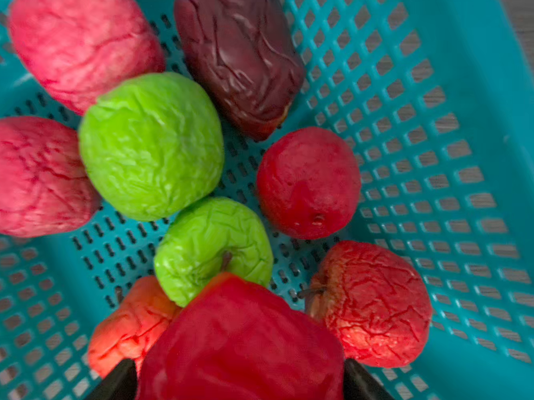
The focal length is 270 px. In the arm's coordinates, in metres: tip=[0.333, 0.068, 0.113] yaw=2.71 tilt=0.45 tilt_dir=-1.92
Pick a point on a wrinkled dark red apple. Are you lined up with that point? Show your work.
Wrinkled dark red apple: pixel (242, 371)
Where the gripper would land: (247, 370)
Offset right in the picture ≈ 0.000 m
Offset up in the picture ≈ 0.013 m
Picture right, in the arm's axes = (cos(yaw), sin(yaw)) = (cos(2.71), sin(2.71)) = (-0.908, 0.418)
Picture up, in the arm's axes = (-sin(yaw), cos(yaw)) = (-0.418, -0.908)
Move = offset right × picture right + offset up × picture up = 0.000 × (-0.908, 0.418) + 0.013 × (-0.418, -0.908) = (-0.005, -0.012) m
New position = tip + move = (0.333, 0.068) + (-0.005, -0.012) = (0.328, 0.056) m
Length of the move = √((-0.005)² + (-0.012)²) = 0.013 m
Lined up (within 0.02 m)? 0.013 < 0.02, so yes
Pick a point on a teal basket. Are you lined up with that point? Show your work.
Teal basket: pixel (474, 141)
Where the gripper would land: (247, 370)
Offset right in the picture ≈ 0.079 m
Offset up in the picture ≈ 0.076 m
Picture right, in the arm's axes = (cos(yaw), sin(yaw)) = (cos(2.71), sin(2.71)) = (-0.908, 0.418)
Picture up, in the arm's axes = (-sin(yaw), cos(yaw)) = (-0.418, -0.908)
Move = offset right × picture right + offset up × picture up = 0.079 × (-0.908, 0.418) + 0.076 × (-0.418, -0.908) = (-0.104, -0.036) m
New position = tip + move = (0.333, 0.068) + (-0.104, -0.036) = (0.229, 0.032) m
Length of the move = √((-0.104)² + (-0.036)²) = 0.110 m
Lined up (within 0.02 m)? 0.110 ≥ 0.02, so no
